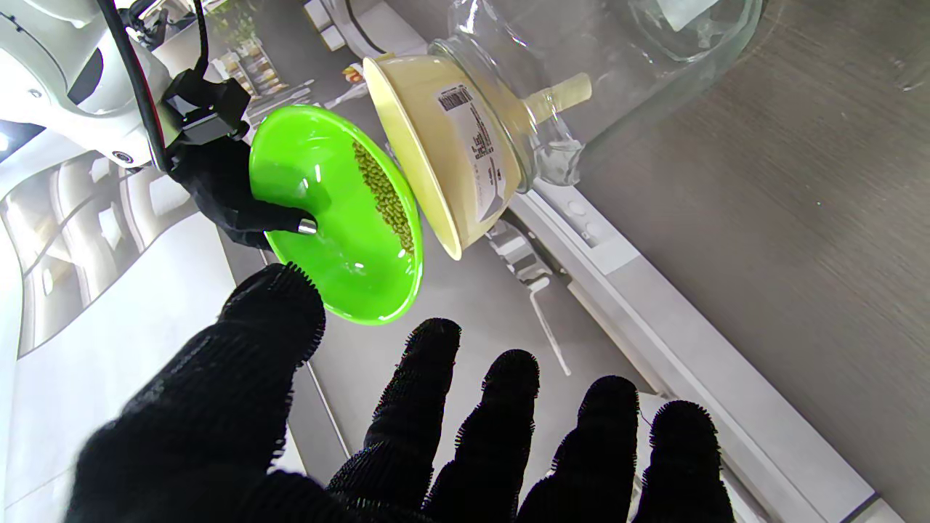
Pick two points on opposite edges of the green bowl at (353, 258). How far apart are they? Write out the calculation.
Real span ≈ 16.8 cm
Opposite edges: (258, 128), (416, 294)
Span in the image = √((416 − 258)² + (294 − 128)²) = 229 px
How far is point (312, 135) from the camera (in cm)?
28.7
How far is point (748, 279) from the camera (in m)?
0.340
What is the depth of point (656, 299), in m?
0.475
